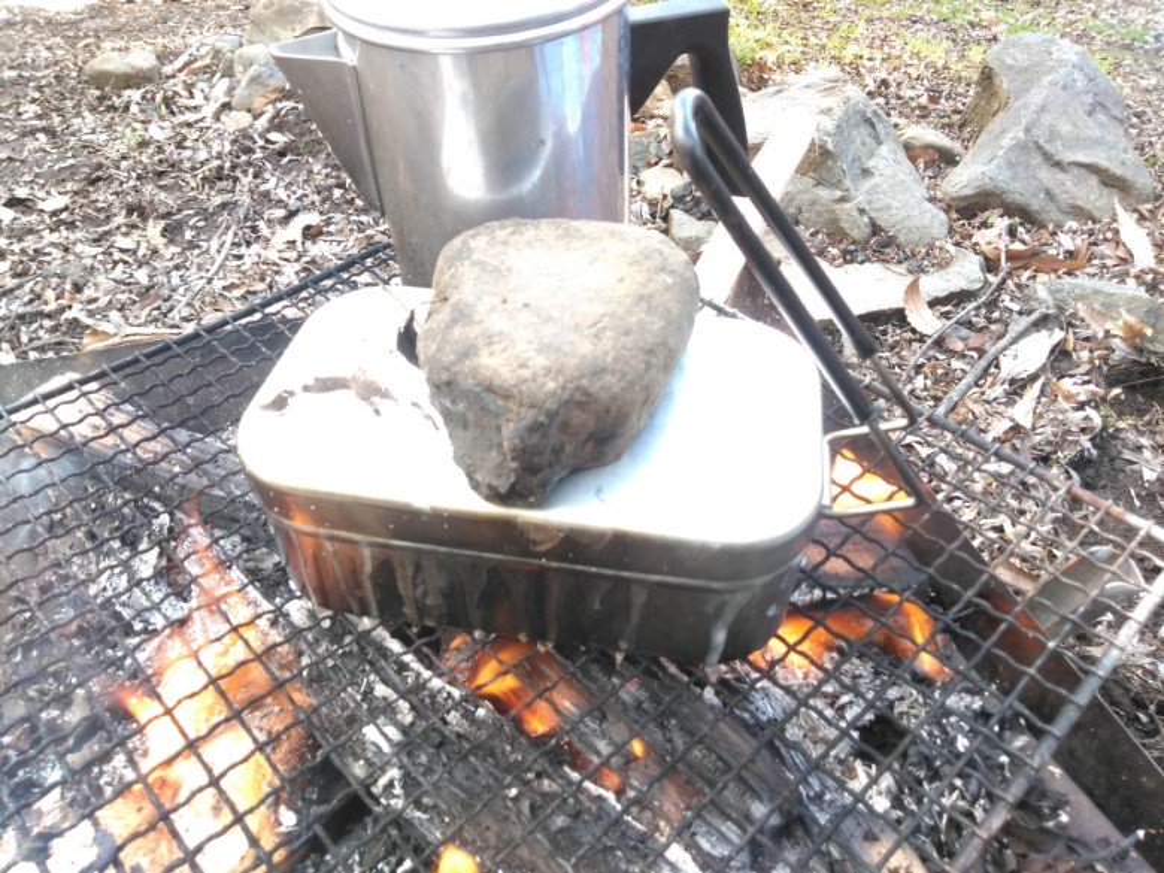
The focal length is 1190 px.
How far from the coffee pot spout at (332, 102) is the mestin black handle at (764, 264) (inches)?

6.7 inches

The aluminum mestin box at (593, 530) — how long is it (inches)?

6.3 inches

How far away does the small twig at (990, 360) sit from the point where this was shot (inches)?

25.6 inches

Which of these is closer to the viewer: the mestin black handle at (764, 264) or the coffee pot spout at (332, 102)?

The mestin black handle

